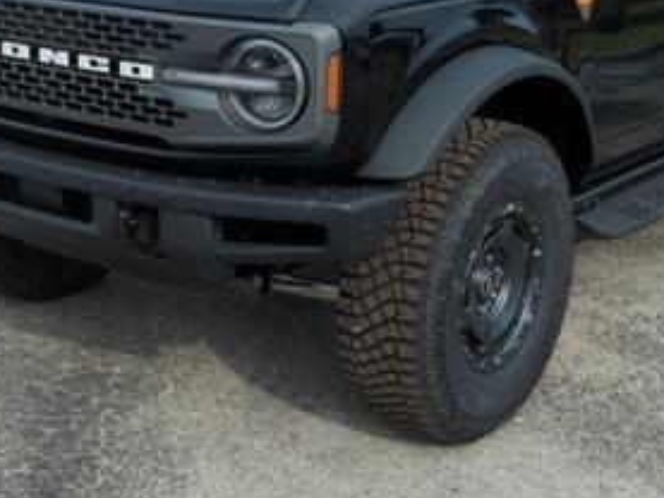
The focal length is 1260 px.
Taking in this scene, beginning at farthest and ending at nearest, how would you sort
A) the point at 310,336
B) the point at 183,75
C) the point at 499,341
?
the point at 310,336 > the point at 499,341 > the point at 183,75

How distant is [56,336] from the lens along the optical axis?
4.25 metres

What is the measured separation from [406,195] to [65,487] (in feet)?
3.81

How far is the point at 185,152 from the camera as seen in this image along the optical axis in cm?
305

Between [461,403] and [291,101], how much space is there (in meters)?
1.00

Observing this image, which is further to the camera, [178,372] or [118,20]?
[178,372]

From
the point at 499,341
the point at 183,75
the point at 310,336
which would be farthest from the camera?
the point at 310,336

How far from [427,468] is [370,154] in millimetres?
926

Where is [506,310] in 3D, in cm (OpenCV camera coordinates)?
(50, 17, 362)

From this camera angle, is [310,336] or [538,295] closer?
[538,295]

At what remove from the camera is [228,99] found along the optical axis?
116 inches

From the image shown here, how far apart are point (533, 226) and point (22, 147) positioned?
4.66 feet

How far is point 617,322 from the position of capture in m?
4.50

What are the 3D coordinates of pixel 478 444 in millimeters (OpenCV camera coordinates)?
(410, 545, 3579)

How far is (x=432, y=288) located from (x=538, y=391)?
3.04ft

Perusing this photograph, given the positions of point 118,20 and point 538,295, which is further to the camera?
point 538,295

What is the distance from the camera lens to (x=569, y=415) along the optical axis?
3.78 m

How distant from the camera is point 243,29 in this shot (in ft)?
9.44

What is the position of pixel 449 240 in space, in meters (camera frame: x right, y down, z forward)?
(0.30, -0.02, 3.17)

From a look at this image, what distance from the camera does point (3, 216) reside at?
3366 mm

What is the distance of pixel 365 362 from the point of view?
327cm

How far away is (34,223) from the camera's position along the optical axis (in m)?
3.29

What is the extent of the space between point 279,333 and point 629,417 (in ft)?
3.96
